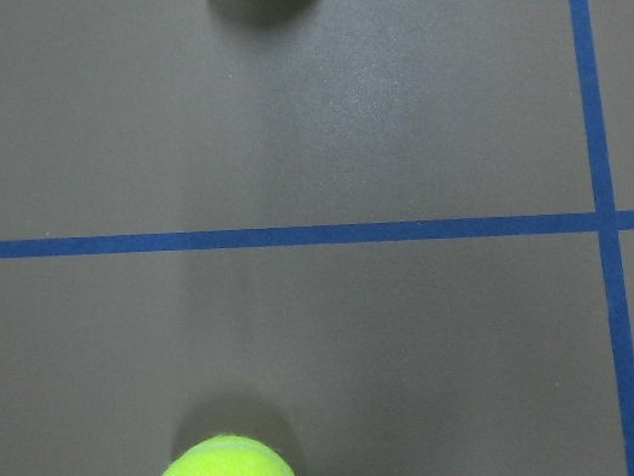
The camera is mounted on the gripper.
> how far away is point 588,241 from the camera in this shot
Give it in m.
0.292 meters.
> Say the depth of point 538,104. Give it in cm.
30.8 centimeters.
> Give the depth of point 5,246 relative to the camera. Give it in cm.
31.7 centimeters.
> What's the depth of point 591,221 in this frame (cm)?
29.4 centimeters.
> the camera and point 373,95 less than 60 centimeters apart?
Yep.
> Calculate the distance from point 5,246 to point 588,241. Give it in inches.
12.7 inches.
